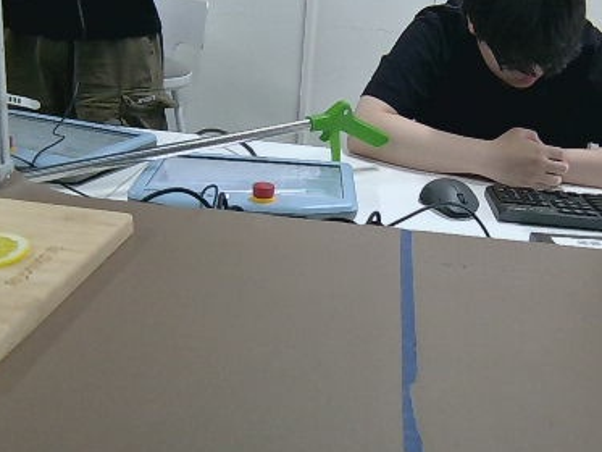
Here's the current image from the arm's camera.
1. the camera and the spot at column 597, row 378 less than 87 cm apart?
yes
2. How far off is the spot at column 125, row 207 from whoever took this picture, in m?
about 0.702 m
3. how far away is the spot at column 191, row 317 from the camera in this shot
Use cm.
about 51.2 cm
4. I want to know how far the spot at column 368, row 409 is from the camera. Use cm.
about 42.0 cm
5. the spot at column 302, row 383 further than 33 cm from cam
yes
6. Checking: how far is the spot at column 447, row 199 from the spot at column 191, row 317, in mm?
about 636 mm
